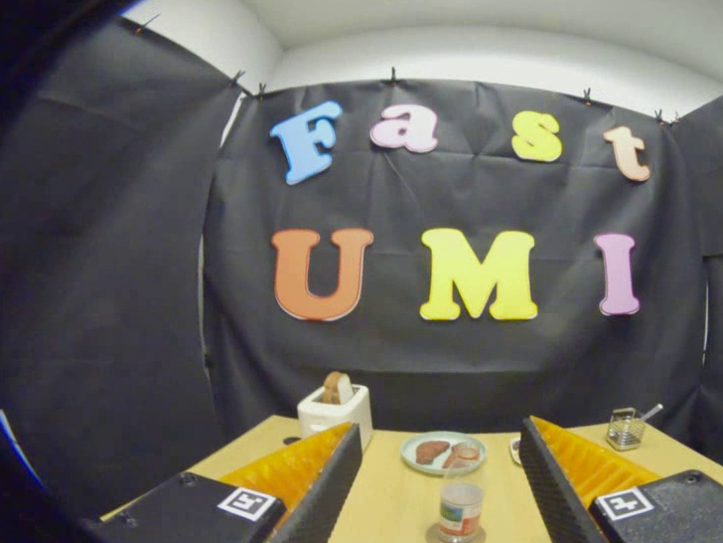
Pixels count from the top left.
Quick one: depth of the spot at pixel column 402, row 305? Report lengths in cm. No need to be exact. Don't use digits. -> Eighty-nine centimetres.
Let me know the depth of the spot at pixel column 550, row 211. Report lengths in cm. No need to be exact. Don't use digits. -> Ninety centimetres.
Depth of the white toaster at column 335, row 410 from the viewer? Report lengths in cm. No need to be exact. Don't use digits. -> Sixty centimetres.
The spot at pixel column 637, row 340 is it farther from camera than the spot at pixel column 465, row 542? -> Yes.
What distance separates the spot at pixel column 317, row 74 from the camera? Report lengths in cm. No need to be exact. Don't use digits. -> One hundred twenty-three centimetres.
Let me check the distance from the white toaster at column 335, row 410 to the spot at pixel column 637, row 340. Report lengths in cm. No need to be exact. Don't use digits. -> Ninety-five centimetres.
